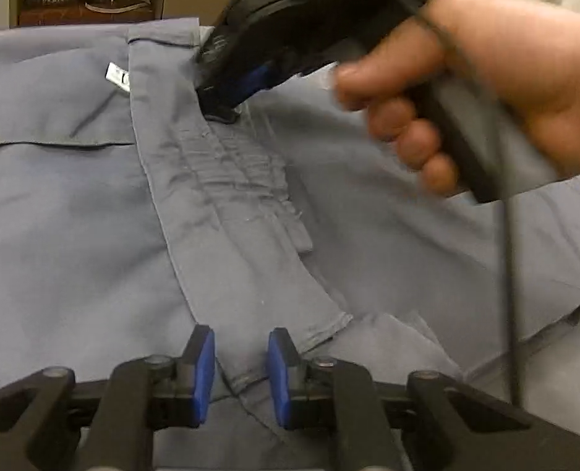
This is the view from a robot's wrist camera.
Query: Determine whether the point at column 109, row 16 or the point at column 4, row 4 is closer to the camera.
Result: the point at column 4, row 4
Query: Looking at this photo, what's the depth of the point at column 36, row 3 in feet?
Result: roughly 4.0 ft
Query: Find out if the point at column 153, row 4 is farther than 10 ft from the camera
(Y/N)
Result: N
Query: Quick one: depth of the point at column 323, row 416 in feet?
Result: roughly 0.3 ft
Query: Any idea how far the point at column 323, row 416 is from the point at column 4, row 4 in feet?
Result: roughly 4.9 ft
